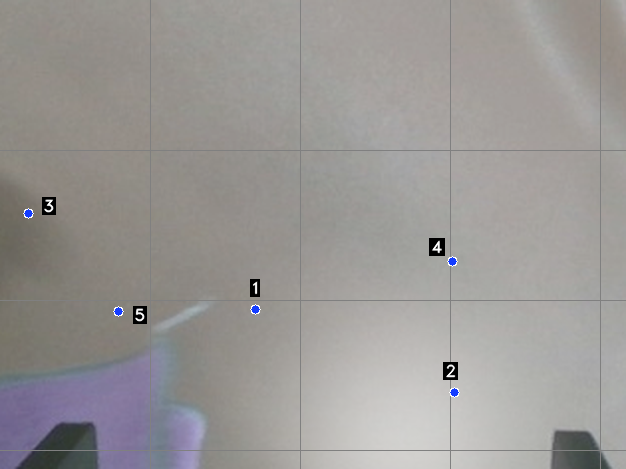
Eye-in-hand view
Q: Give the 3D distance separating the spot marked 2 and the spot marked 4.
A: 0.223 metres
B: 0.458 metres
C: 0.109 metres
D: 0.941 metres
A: C
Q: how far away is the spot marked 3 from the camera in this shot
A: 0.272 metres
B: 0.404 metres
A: B
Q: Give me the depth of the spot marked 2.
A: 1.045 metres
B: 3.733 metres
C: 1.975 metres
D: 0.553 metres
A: D
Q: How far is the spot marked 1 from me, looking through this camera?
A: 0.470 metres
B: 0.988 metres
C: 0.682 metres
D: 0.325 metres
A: A
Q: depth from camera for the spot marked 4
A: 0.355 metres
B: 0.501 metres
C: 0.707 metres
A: B
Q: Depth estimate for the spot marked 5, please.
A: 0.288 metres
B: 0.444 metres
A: B
